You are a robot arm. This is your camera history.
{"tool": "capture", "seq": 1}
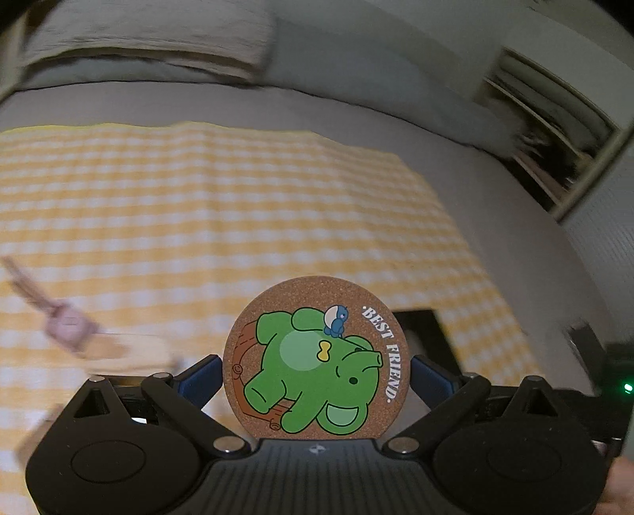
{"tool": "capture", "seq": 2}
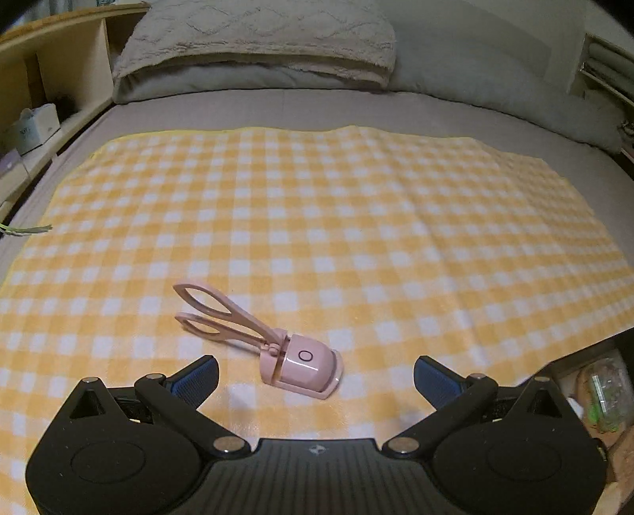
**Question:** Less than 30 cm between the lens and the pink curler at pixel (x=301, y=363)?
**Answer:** Yes.

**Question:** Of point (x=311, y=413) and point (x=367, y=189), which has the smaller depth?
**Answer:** point (x=311, y=413)

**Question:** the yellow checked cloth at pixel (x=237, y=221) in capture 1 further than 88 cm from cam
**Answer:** No.

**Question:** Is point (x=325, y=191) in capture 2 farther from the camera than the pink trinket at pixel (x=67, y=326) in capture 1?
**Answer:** Yes.

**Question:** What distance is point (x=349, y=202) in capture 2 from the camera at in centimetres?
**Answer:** 33.7

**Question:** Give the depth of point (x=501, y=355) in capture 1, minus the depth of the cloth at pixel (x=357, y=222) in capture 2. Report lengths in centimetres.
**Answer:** 8.2

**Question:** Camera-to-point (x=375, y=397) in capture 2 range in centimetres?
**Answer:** 20.2

